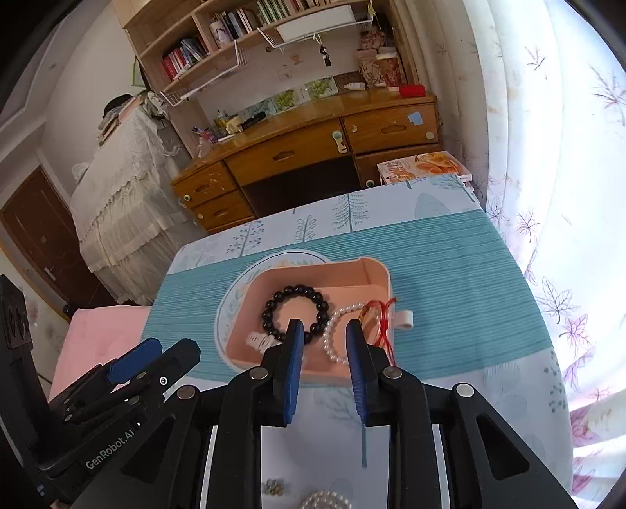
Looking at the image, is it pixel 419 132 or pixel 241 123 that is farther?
pixel 241 123

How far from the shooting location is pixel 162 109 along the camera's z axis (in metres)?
0.792

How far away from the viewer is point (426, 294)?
0.844 feet

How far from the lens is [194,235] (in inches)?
46.78

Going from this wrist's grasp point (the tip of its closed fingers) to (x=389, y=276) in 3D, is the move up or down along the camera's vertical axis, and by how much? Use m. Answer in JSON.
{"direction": "up", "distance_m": 0.029}

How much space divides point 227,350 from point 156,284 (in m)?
1.556

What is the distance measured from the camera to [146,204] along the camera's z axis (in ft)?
3.017

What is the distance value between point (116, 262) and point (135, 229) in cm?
49.2

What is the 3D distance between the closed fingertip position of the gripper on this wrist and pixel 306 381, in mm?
129

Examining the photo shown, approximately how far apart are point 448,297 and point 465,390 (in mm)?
202

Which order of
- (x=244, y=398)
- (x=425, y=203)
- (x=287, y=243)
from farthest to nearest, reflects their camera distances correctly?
(x=287, y=243), (x=425, y=203), (x=244, y=398)

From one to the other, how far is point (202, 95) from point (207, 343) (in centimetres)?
145.7

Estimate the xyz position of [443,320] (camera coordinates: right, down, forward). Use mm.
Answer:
(128, 54, 230)

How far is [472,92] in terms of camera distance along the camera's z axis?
41.7 centimetres

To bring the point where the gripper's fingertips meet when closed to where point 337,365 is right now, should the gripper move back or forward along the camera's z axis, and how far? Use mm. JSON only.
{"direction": "forward", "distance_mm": 106}

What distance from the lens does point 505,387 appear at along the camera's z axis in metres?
0.158

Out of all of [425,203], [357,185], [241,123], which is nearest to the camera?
[425,203]

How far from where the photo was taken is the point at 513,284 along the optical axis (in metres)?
0.218

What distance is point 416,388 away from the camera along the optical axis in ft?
0.223

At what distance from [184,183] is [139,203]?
11.44 inches

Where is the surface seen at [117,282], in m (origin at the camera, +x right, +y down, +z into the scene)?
(-1.710, 0.115, 1.447)

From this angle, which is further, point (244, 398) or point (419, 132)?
point (419, 132)

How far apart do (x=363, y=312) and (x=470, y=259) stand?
15.3cm

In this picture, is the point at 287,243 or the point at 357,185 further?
the point at 357,185

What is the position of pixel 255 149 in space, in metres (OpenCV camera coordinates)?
(-0.260, -0.456, 0.814)

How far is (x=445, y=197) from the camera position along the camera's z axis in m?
0.349

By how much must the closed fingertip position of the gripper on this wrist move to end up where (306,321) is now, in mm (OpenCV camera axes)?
(-22, 27, 157)
